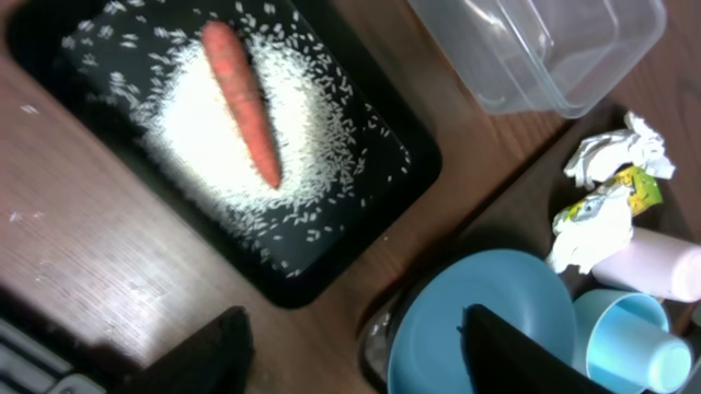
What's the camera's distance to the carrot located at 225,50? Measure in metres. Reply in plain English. Approximately 0.254 m.
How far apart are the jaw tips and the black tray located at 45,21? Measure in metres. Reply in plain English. Roughly 0.285 m.
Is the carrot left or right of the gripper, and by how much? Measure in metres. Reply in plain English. Approximately 0.092 m left.
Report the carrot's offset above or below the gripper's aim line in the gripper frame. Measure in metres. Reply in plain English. Shift 0.055 m up to line up.
